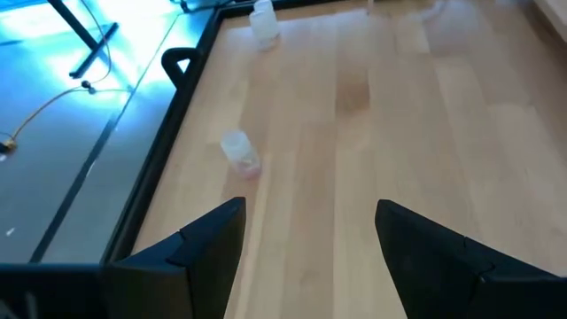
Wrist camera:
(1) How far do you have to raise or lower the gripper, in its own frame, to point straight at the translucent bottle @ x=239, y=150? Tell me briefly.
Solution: It's 4.4 cm down.
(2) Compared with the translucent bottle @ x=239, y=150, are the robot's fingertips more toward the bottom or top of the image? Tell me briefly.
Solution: The robot's fingertips are closer to the bottom edge than the translucent bottle @ x=239, y=150.
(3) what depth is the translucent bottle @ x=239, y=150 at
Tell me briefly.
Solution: That's 32.9 cm.
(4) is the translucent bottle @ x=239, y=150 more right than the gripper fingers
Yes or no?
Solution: No.
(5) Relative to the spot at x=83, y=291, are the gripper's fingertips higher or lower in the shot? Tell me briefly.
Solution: The gripper's fingertips are higher in the shot.
